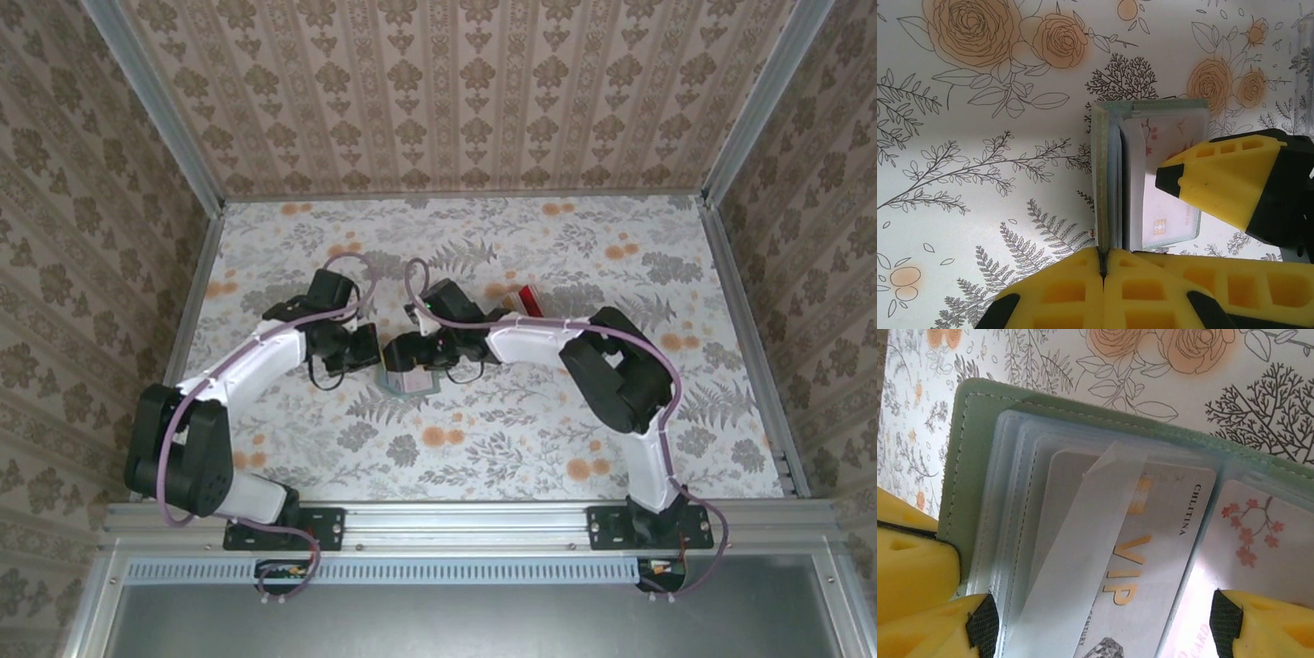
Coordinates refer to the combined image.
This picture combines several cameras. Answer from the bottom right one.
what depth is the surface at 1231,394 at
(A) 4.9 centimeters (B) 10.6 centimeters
(B) 10.6 centimeters
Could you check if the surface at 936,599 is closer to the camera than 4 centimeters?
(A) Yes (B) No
(B) No
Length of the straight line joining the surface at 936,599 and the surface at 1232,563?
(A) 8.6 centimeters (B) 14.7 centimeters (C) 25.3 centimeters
(A) 8.6 centimeters
